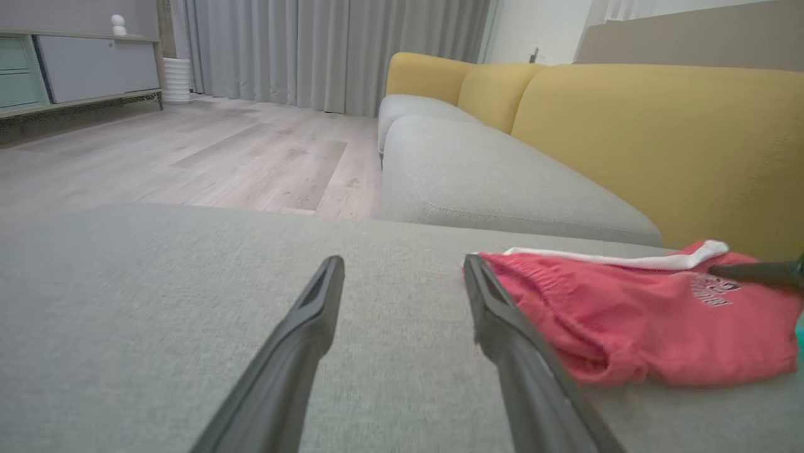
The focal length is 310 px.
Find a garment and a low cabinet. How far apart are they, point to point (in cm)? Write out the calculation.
Garment: pixel (634, 314), depth ≈ 21.1 cm
Low cabinet: pixel (75, 70), depth ≈ 156.4 cm
Offset in the image plane ≈ 219.3 cm
Depth offset = 156.4 - 21.1 = 135.3 cm
Total distance = √(offset in the image plane² + depth offset²) = √(219.3² + 135.3²) = 257.7 cm
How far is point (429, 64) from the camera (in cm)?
251.6
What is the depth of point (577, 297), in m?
0.225
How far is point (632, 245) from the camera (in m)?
0.432
